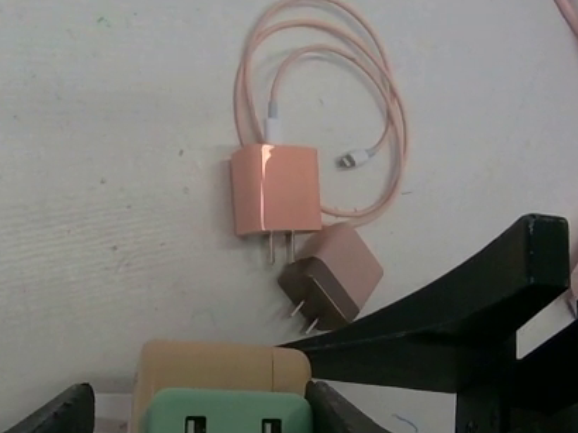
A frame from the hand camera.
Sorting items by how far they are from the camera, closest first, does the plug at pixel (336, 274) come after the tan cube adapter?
Yes
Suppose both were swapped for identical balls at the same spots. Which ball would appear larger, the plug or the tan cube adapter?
The tan cube adapter
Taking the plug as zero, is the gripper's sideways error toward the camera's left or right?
Left
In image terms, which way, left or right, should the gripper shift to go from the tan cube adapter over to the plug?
Right
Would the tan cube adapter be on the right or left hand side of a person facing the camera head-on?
Right
